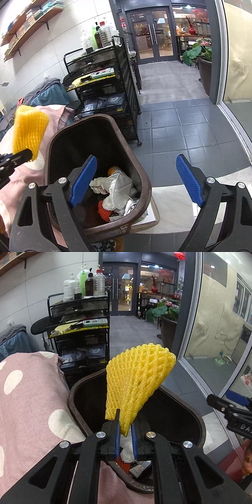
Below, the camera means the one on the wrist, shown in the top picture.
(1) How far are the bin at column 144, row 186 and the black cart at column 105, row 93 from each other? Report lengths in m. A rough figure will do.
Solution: 0.70 m
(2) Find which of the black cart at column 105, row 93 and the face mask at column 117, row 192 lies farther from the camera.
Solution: the black cart
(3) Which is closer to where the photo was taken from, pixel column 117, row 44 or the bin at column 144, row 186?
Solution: the bin at column 144, row 186
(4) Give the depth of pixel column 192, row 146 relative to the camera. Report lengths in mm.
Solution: 887 mm
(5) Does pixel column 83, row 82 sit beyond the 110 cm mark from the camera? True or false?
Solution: false
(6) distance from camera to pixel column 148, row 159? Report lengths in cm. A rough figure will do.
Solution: 93 cm
